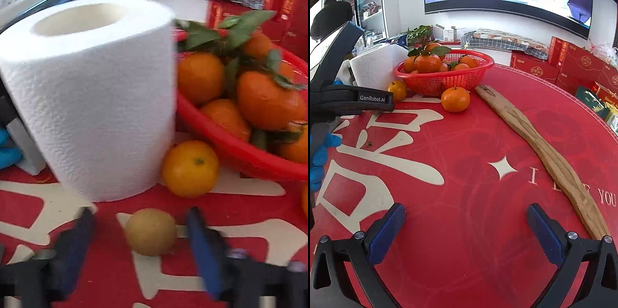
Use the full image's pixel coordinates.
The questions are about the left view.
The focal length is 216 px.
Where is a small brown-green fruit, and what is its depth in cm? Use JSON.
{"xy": [151, 231], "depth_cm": 10.0}
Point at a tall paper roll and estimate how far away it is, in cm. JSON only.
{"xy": [89, 94], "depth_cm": 6.8}
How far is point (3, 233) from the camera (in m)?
0.117
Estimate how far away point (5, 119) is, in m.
0.100
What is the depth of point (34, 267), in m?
0.067
